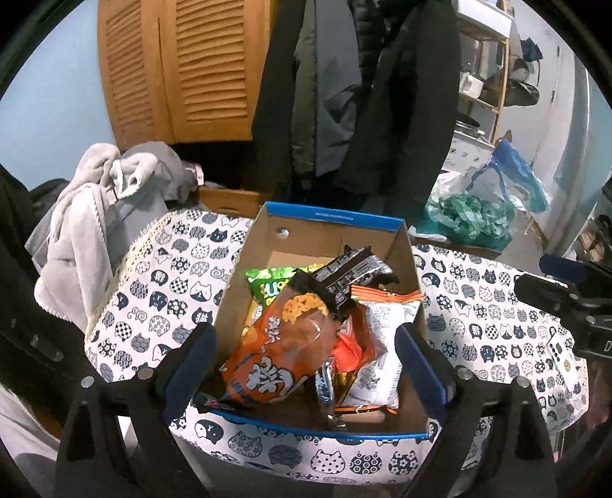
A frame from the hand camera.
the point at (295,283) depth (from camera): 18.0cm.
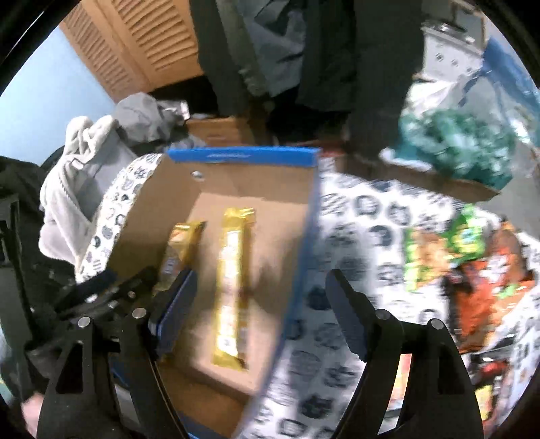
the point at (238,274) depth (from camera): 24.7cm.
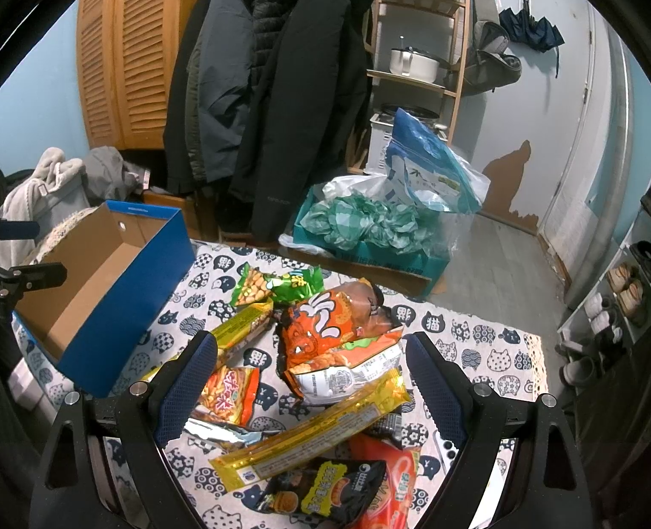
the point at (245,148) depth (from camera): 60.7cm.
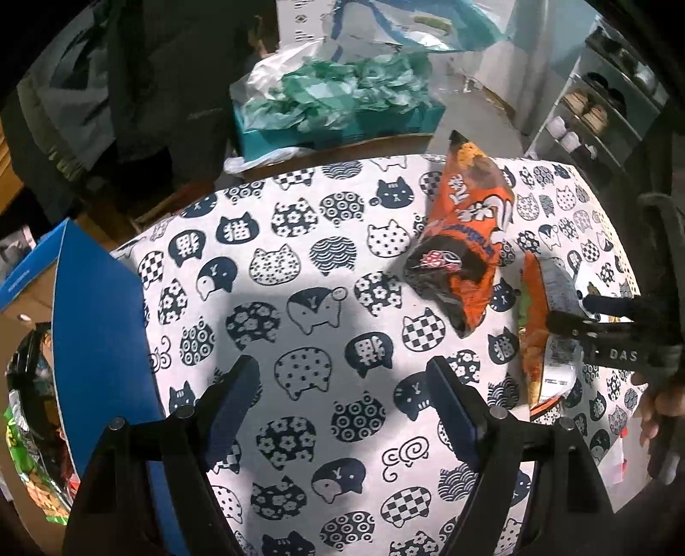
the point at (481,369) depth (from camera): 19.6cm.
